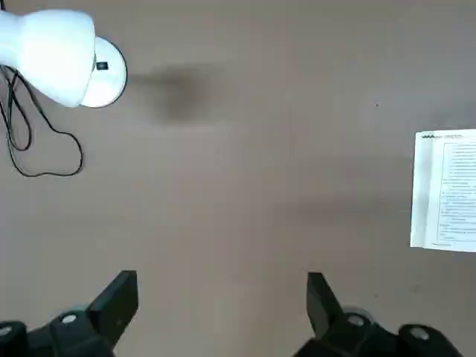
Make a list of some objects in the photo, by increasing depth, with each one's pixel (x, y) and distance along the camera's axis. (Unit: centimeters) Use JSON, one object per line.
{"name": "white desk lamp", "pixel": [59, 53], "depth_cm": 30.9}
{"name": "white paper booklet", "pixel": [443, 215], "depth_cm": 56.5}

